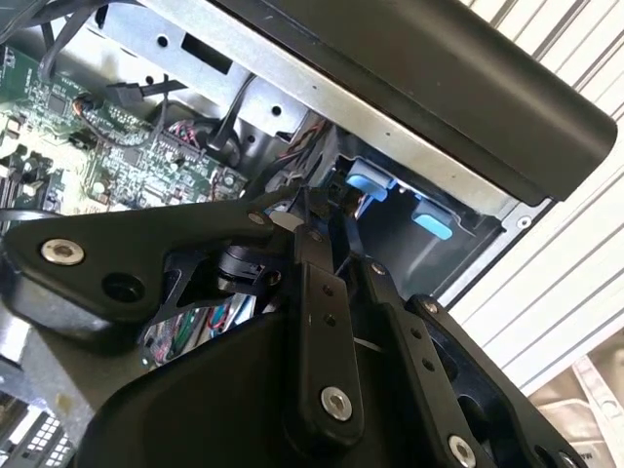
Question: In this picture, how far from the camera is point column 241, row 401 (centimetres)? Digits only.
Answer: 6.5

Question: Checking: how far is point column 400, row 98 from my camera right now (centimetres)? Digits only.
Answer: 12.1

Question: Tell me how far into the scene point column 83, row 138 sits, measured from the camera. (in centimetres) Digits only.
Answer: 28.3

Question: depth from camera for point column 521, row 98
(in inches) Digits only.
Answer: 4.7

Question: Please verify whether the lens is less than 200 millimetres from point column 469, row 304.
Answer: No

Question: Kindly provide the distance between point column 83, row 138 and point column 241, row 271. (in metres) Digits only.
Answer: 0.246

